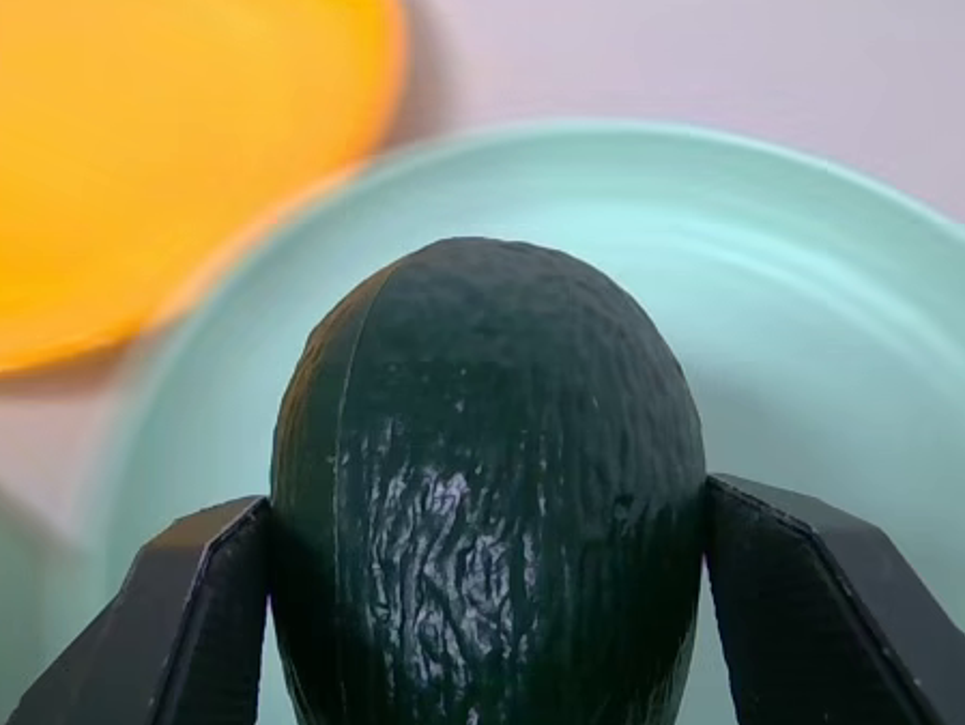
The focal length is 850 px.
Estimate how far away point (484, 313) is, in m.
0.094
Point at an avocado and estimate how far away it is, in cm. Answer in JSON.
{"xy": [488, 463], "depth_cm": 8.2}
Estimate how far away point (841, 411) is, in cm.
17.2
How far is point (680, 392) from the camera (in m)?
0.103
